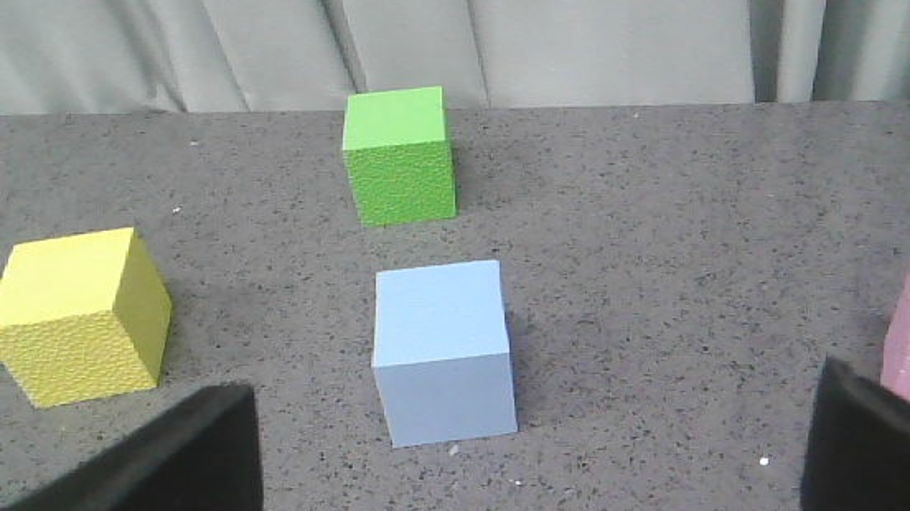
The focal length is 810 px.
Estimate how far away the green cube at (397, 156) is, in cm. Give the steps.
Actual size ≈ 8.3 cm
Edge pixels: (390, 90), (405, 221)
Size in the image = √((405 − 390)² + (221 − 90)²) = 132 px
Distance = focal length × actual size / size in the image = 810 × 8.3 / 132 = 50.9 cm
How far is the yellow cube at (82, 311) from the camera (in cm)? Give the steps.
Actual size ≈ 8.5 cm
Edge pixels: (70, 236), (96, 398)
Size in the image = √((96 − 70)² + (398 − 236)²) = 164 px
Distance = focal length × actual size / size in the image = 810 × 8.5 / 164 = 42.0 cm
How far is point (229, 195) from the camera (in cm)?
54.4
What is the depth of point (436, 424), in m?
0.378
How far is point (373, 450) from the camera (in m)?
0.388
